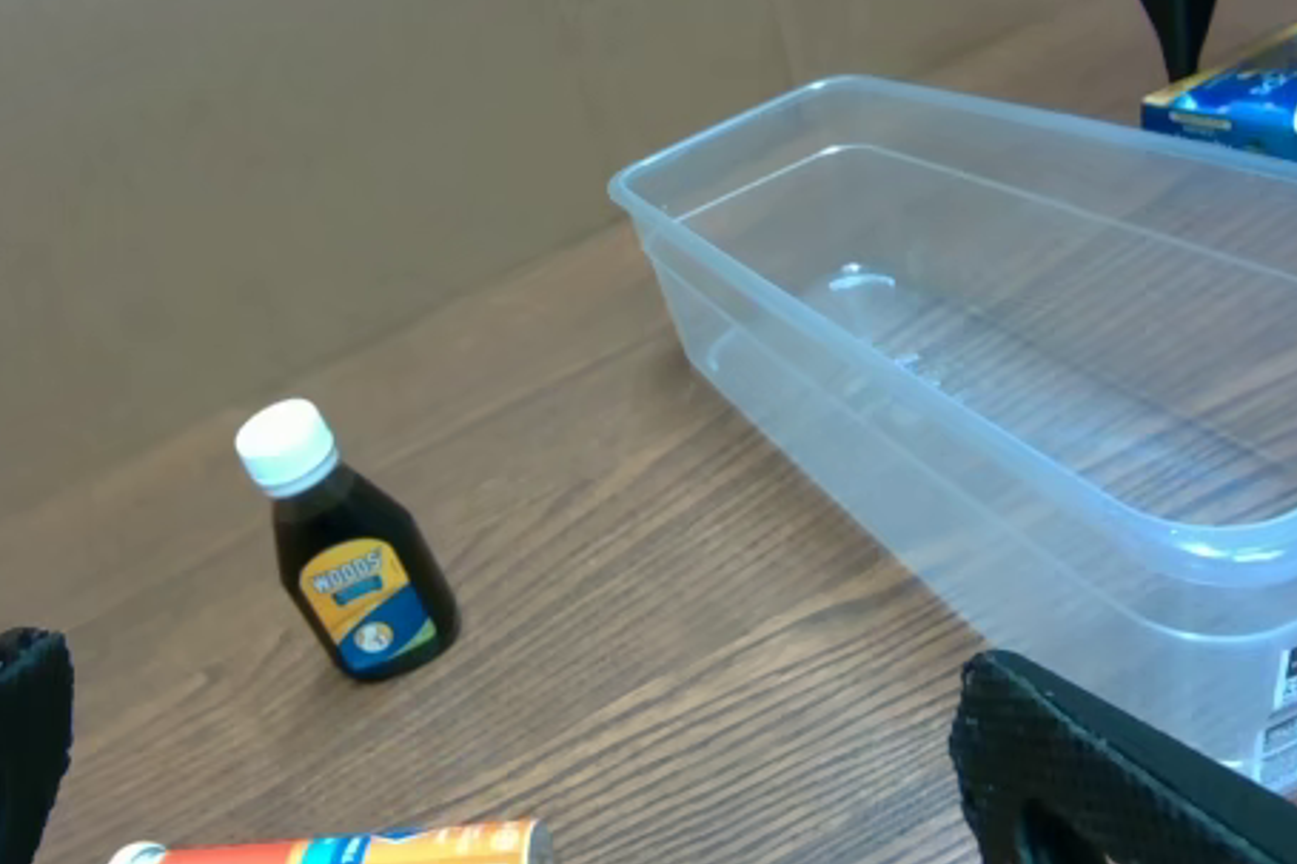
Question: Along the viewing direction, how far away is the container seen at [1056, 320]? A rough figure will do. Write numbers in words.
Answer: three hundred sixty-eight millimetres

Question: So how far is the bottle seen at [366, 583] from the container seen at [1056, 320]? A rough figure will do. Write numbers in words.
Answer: two hundred eighty-eight millimetres

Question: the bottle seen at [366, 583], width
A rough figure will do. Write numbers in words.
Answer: forty-eight millimetres

